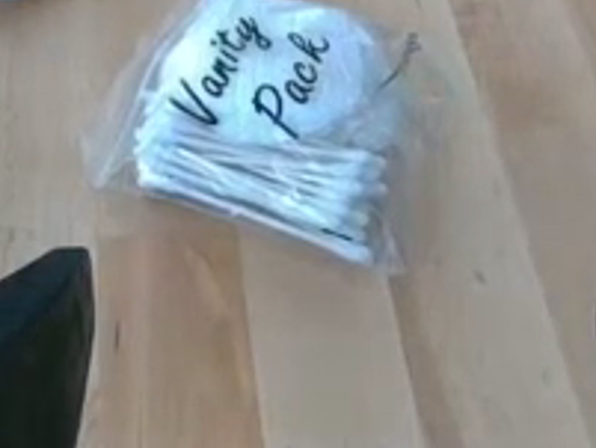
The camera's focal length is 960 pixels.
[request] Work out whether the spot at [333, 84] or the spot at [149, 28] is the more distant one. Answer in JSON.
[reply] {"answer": "spot at [149, 28]"}
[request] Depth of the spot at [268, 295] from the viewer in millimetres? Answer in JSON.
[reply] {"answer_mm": 291}
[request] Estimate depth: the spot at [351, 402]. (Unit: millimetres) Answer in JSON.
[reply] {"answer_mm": 275}
